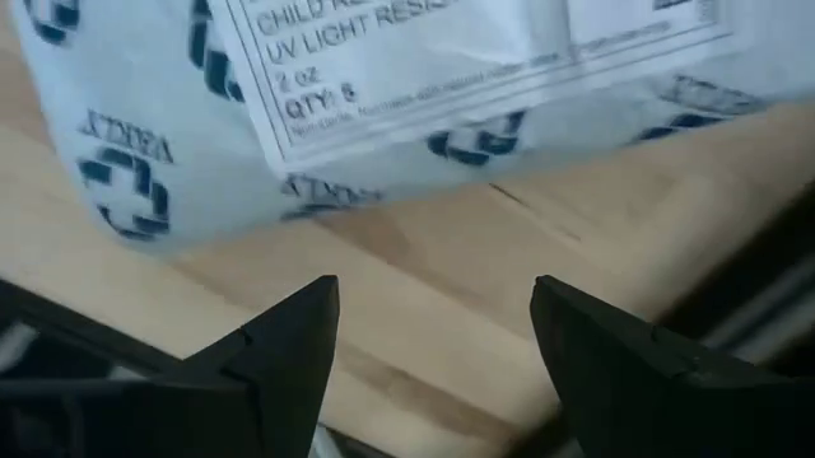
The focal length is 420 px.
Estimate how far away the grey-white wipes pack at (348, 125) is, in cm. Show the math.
Physical span ~ 15.3 cm
Opposite edges: (49, 125), (708, 125)
Span in pixels = 708 - 49 = 659 px
Distance from the camera = focal length * physical span / span in pixels = 420 * 15.3 / 659 = 9.8 cm
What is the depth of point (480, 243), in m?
0.162
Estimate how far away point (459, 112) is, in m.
0.088
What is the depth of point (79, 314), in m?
0.187
